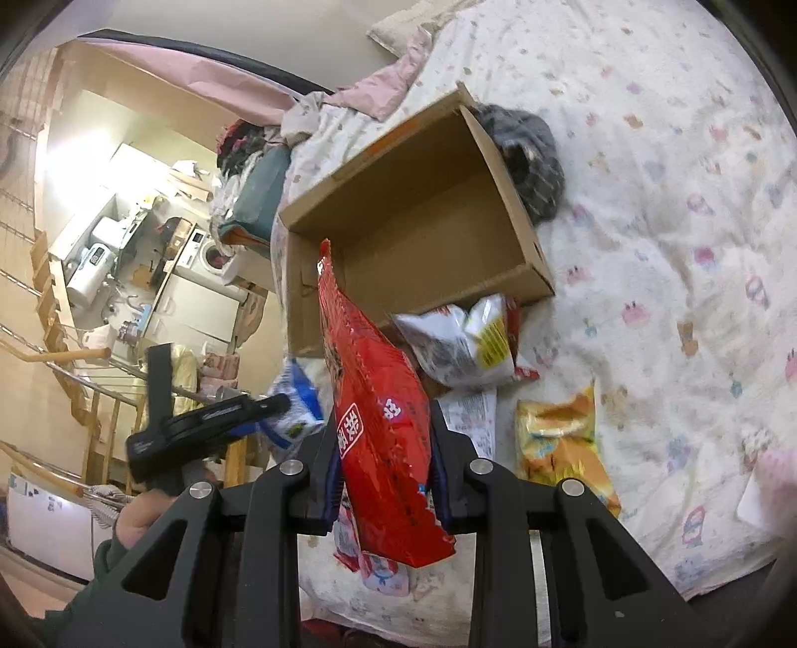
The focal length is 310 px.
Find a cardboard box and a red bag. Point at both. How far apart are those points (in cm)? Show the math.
Cardboard box: at (424, 219), depth ≈ 37.1 cm
Red bag: at (380, 399), depth ≈ 8.8 cm
Offset in the image plane ≈ 17.0 cm
Depth offset = 37.1 − 8.8 = 28.3 cm
Total distance = √(offset in the image plane² + depth offset²) = √(17.0² + 28.3²) = 33.0 cm
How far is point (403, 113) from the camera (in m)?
0.596
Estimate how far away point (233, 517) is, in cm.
6.3
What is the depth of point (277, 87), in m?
0.862
